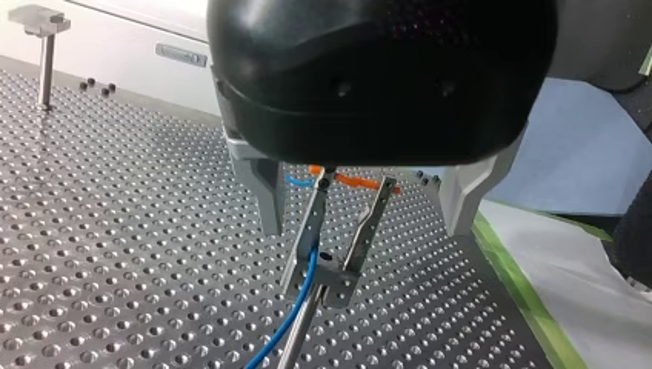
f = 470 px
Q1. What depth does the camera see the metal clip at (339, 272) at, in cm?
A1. 20 cm.

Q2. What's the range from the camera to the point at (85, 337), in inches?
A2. 11 in.

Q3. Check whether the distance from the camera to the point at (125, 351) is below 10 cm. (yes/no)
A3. No.

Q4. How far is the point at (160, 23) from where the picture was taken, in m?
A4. 0.72 m.

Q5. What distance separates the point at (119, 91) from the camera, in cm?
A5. 69 cm.

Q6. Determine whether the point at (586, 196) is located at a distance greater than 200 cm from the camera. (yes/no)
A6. No.

